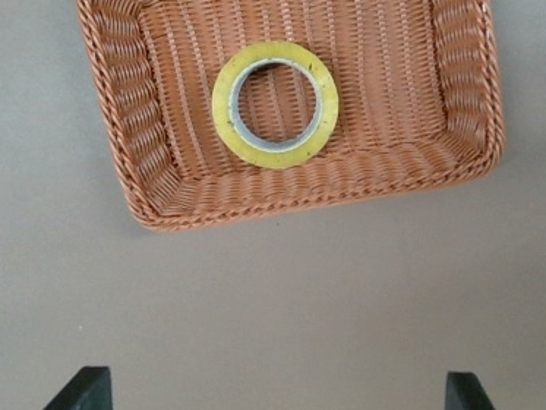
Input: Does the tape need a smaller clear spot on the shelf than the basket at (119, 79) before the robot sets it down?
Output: yes
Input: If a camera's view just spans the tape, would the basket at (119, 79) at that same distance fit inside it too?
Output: no
